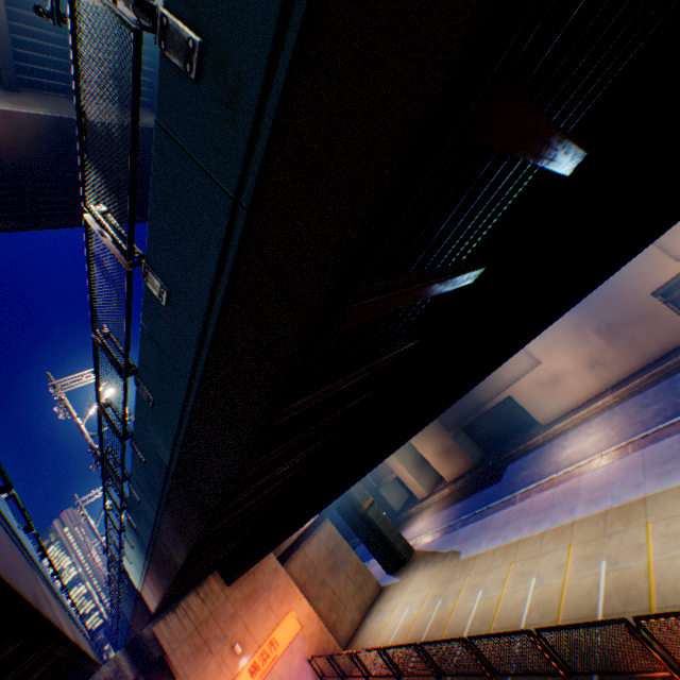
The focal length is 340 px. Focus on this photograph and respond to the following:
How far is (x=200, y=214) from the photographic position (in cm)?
323

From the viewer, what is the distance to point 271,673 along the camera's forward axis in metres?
17.2

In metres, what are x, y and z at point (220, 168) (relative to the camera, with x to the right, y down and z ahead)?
(-1.00, -1.43, 2.84)

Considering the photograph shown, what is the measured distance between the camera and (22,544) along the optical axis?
470 centimetres

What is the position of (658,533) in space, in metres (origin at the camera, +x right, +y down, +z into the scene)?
(10.08, 6.14, 10.77)

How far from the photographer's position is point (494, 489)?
80.0ft

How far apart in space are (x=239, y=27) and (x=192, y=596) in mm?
22991

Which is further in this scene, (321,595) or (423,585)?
(321,595)

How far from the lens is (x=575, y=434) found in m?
21.7

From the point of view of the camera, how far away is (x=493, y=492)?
24078 mm

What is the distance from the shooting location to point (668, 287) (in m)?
21.2

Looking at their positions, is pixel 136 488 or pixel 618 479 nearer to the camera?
pixel 136 488

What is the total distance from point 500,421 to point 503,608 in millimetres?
19465

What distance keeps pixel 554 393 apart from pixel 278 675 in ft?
80.3

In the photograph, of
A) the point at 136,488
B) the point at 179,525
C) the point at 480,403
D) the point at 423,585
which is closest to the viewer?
the point at 179,525

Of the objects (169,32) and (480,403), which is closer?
(169,32)

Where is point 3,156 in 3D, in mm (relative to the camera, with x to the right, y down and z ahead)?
(-11173, -6090, 11297)

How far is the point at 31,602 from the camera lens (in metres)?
2.71

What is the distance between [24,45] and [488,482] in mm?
33524

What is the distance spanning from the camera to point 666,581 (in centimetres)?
937

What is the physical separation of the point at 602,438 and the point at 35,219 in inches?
1173

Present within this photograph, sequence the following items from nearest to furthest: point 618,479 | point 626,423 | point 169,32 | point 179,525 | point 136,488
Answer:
point 169,32 → point 179,525 → point 136,488 → point 618,479 → point 626,423

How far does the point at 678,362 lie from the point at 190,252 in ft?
84.3
